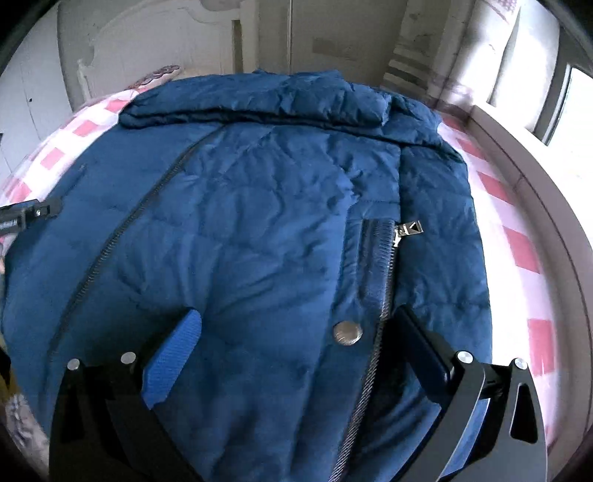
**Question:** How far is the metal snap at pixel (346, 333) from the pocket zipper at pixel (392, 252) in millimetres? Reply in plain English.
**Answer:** Somewhere around 57 mm.

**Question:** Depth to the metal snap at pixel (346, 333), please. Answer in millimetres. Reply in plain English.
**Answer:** Close to 101 mm.

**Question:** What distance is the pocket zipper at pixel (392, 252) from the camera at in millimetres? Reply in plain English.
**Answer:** Somewhere near 129 mm.

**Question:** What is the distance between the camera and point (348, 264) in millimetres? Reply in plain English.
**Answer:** Roughly 122 mm.

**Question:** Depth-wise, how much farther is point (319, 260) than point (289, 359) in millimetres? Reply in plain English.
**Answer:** 31 mm behind.

